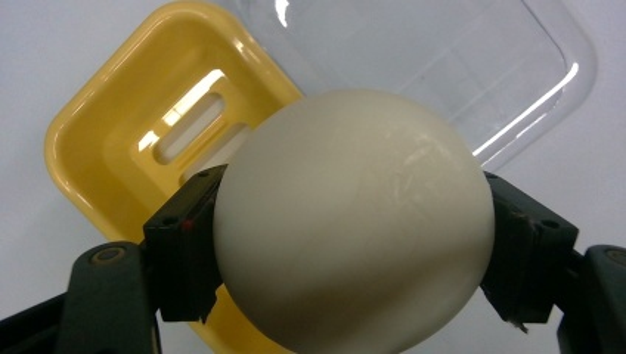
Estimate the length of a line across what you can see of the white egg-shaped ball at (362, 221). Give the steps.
True size ≈ 6.5 cm
Opposite edges: (214, 221), (493, 221)
Size in the image = 493 - 214 = 279 px
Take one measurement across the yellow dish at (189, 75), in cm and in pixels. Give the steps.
True size ≈ 9.1 cm
Opposite edges: (69, 196), (249, 35)
Size in the image = √((249 - 69)² + (196 - 35)²) = 241 px
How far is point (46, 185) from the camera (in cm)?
16.4
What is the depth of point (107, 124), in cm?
13.1
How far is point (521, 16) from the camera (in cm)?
13.7
